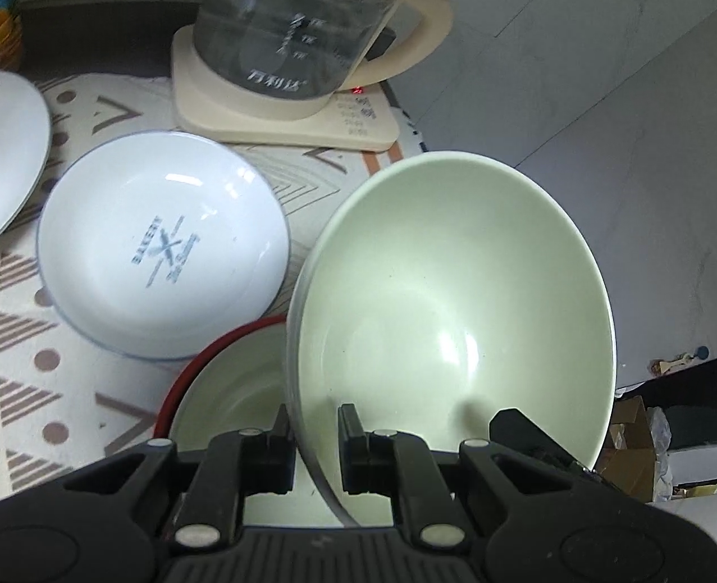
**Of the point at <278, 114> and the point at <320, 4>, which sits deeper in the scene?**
The point at <278, 114>

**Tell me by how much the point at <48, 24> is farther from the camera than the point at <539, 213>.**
0.09 m

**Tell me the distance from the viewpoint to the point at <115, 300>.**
0.24 m

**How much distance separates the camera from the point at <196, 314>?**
0.27 m

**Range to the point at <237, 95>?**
0.31 m

